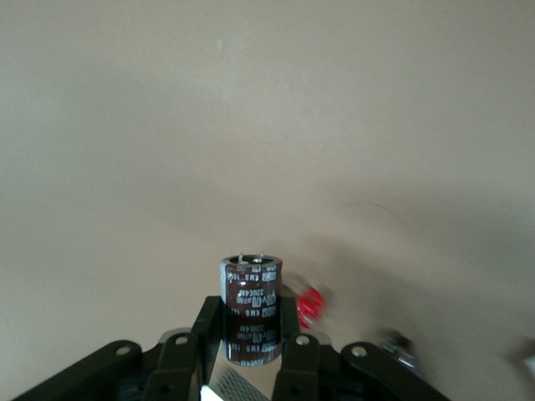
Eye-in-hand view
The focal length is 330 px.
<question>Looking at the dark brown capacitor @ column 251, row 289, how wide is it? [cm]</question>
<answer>2.6 cm</answer>
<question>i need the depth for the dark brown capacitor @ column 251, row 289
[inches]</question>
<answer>5.6 in</answer>
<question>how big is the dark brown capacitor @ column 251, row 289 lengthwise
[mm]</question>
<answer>50 mm</answer>
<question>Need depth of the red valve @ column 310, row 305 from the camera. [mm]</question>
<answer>263 mm</answer>
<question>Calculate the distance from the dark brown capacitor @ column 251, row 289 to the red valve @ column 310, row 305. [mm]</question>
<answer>136 mm</answer>
